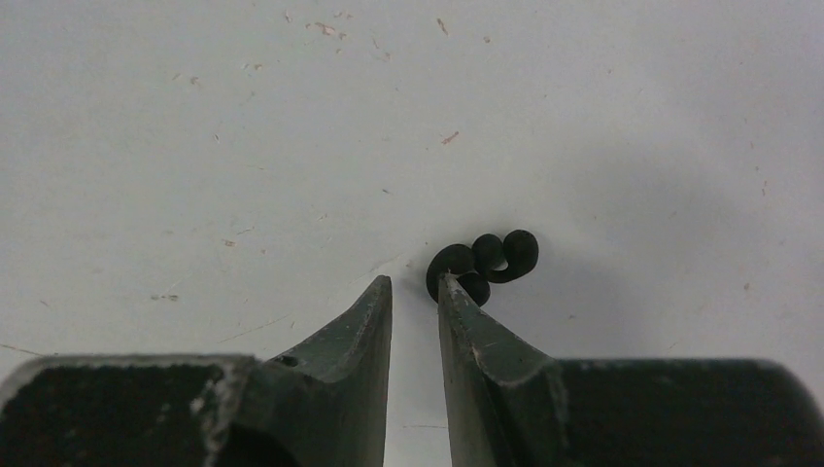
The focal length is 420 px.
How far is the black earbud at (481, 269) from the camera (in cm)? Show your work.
Physical span ≈ 4.6 cm
Opposite edges: (427, 287), (537, 252)
Apparent span = √((537 − 427)² + (287 − 252)²) = 115 px
Distance = focal length × physical span / apparent span = 420 × 4.6 / 115 = 16.8 cm
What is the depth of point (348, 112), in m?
0.138
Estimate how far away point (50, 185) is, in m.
0.115
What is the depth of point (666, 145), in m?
0.190
